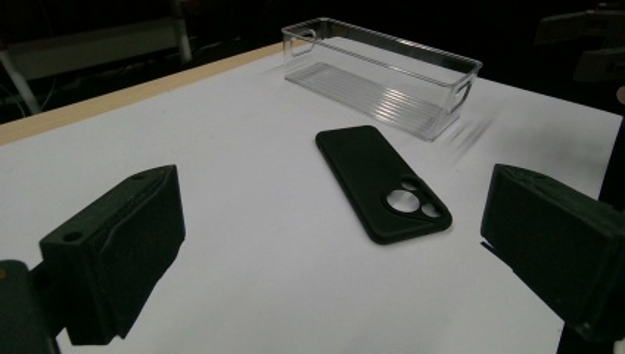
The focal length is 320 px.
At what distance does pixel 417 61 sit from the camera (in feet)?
1.460

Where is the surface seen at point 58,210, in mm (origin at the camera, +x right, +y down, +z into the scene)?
(-223, 29, 278)

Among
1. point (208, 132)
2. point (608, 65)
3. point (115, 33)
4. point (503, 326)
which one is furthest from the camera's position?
point (115, 33)

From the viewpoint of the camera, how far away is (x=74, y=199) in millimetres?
288

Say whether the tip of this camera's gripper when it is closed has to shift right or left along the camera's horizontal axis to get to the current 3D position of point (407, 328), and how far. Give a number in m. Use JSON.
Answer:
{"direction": "right", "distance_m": 0.053}

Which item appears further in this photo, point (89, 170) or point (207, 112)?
point (207, 112)

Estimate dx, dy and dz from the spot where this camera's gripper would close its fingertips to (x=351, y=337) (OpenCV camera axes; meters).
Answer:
(0.015, 0.101, 0.095)

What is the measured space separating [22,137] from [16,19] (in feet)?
4.329

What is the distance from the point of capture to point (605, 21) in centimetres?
29.6

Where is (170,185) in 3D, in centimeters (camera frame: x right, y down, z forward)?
(-3.4, 0.2, 7.7)

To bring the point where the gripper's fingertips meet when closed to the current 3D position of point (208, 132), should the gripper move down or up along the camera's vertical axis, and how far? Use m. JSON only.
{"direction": "up", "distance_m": 0.056}

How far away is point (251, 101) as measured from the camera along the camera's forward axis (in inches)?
17.56

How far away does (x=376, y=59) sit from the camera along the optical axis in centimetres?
48.4

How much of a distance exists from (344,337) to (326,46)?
344mm

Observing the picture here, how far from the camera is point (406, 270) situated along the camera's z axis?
0.246 metres

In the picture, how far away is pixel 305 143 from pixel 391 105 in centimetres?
12.0

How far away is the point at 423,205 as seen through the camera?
0.945 feet

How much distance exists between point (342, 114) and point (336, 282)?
0.253 metres

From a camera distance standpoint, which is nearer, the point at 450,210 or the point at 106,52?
the point at 450,210

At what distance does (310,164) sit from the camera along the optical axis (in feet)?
1.123

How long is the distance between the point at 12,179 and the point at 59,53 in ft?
4.692

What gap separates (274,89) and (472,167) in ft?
0.950

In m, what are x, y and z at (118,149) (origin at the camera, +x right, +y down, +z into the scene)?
(-0.212, -0.030, 0.347)

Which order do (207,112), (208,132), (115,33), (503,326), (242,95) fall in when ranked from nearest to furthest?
(503,326)
(208,132)
(207,112)
(242,95)
(115,33)

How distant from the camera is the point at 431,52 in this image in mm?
427

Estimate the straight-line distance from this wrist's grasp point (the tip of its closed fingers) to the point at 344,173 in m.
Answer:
0.207

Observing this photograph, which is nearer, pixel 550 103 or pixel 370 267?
pixel 370 267
